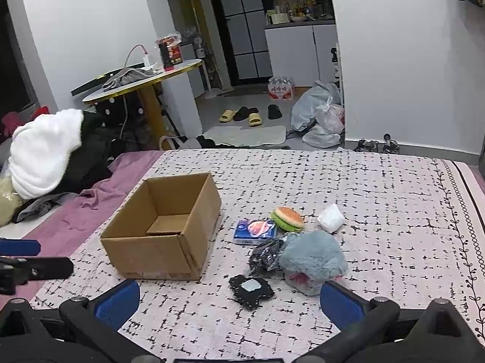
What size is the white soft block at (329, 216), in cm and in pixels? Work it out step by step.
Real size ≈ 4.2 cm
Edges: (324, 208), (337, 228)
Apparent size = √((337 - 324)² + (228 - 208)²) = 24 px
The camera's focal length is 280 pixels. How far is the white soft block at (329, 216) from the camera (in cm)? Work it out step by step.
Depth = focal length × real size / apparent size = 280 × 4.2 / 24 = 49.0 cm
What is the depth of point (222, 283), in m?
0.426
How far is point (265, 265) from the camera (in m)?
0.414
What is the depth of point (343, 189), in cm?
56.8
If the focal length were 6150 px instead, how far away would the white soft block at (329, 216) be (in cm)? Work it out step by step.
Depth = focal length × real size / apparent size = 6150 × 4.2 / 24 = 1076.2 cm
